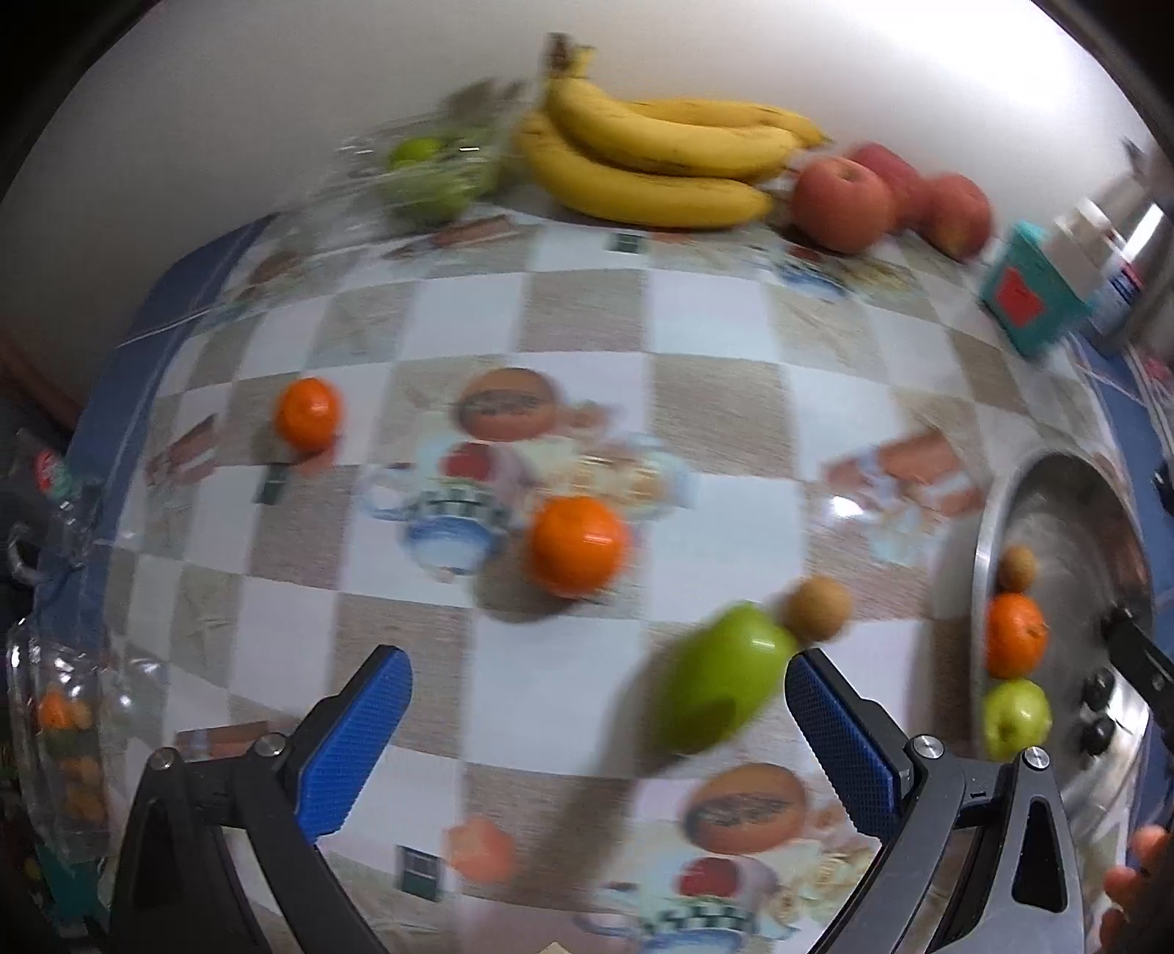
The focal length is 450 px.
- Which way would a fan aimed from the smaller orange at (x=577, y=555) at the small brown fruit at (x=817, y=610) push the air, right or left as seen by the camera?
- Right.
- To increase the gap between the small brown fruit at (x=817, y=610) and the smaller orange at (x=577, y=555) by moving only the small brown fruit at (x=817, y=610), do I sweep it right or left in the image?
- Right.
